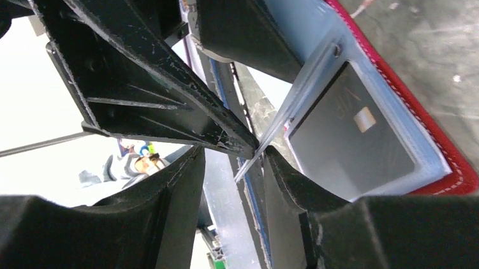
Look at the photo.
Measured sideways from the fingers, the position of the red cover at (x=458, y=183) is 8 centimeters to the right.
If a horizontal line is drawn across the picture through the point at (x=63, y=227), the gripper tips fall above it.
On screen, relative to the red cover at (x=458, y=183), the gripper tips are higher.
